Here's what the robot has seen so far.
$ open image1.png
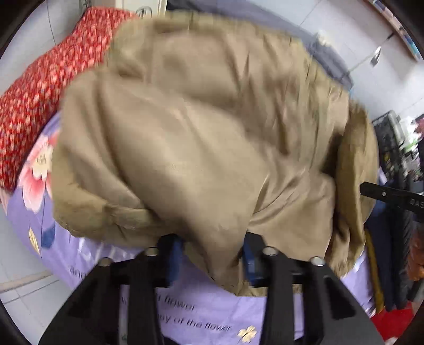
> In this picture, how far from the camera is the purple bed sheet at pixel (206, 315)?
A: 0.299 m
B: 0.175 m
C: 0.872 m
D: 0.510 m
B
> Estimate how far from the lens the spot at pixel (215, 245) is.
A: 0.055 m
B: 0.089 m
B
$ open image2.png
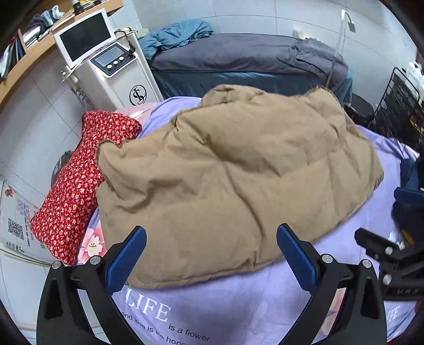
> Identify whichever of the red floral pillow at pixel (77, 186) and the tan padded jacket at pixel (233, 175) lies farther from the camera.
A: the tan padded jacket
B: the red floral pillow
B
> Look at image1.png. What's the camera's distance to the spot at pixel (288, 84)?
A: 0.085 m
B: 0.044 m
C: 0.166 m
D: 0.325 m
C
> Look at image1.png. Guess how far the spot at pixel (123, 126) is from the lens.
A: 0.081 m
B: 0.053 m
A
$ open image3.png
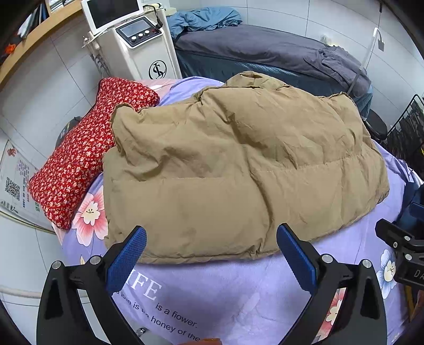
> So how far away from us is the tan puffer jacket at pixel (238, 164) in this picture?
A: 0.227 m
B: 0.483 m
A
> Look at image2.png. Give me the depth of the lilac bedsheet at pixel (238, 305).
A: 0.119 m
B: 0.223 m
B
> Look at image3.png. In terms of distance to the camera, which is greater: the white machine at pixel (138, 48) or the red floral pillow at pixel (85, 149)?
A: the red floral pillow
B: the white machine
B
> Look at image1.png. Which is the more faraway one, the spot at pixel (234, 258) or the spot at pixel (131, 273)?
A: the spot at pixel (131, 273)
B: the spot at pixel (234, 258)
B
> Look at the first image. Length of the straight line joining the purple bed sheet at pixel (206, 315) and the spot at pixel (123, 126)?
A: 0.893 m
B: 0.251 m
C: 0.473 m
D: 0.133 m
B
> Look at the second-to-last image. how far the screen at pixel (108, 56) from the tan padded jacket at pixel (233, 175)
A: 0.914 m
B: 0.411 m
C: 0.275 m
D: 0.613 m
A
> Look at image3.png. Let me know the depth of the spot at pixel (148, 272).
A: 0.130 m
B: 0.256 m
B
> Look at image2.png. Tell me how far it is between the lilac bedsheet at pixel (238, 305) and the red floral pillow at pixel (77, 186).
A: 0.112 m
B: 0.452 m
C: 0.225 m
B
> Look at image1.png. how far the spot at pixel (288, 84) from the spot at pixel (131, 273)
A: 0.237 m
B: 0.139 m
A
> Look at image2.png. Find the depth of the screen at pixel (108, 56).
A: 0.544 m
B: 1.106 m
A
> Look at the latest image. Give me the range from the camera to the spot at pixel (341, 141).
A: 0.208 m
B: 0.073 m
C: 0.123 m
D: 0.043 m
A
